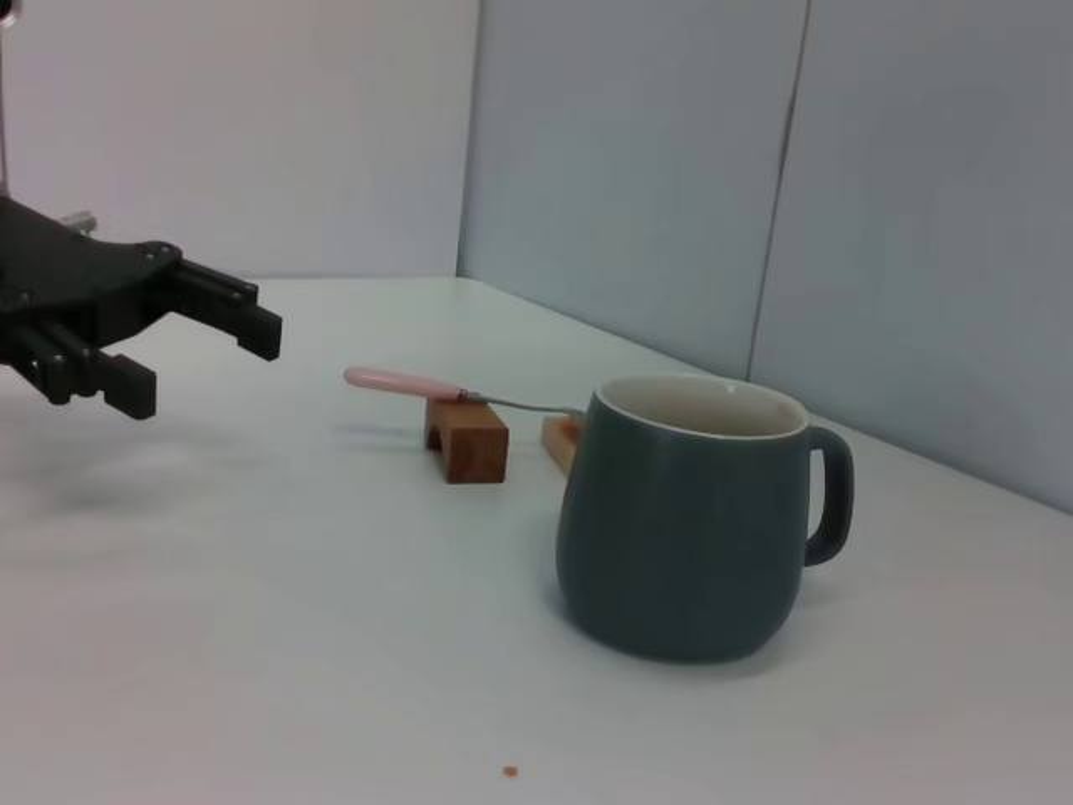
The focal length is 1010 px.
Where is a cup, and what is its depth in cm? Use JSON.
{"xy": [683, 549], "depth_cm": 34.7}
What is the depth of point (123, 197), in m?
0.84
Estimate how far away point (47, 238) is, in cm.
44.7
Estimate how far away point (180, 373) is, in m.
0.63
